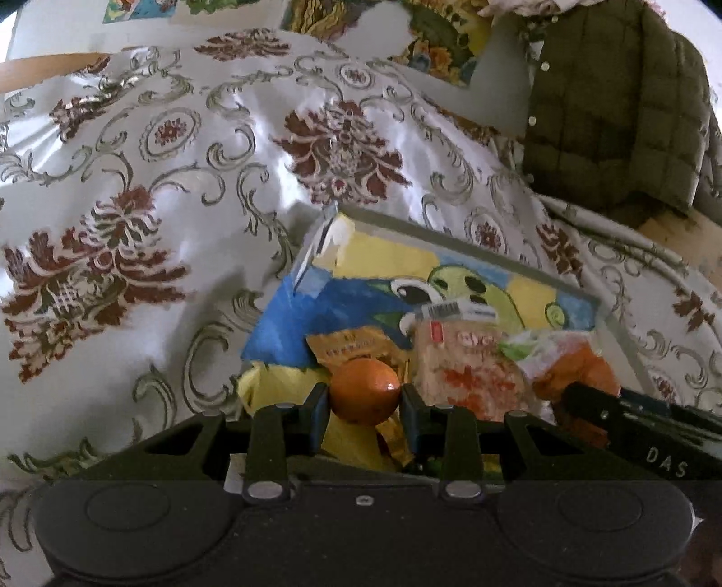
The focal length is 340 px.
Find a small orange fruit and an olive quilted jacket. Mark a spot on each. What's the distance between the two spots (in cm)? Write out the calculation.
Small orange fruit: at (364, 391), depth: about 13.5 cm
Olive quilted jacket: at (609, 113), depth: about 43.9 cm
Offset in the image plane: about 62.7 cm
Depth offset = 43.9 - 13.5 = 30.4 cm
Distance = sqrt(offset in the image plane^2 + depth offset^2) = sqrt(62.7^2 + 30.4^2) = 69.7 cm
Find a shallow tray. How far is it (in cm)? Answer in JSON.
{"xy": [466, 254], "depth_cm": 34.7}
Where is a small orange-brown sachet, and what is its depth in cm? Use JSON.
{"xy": [357, 346], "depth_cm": 22.7}
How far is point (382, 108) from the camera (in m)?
0.413
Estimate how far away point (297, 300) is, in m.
0.214
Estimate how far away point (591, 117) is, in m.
0.474
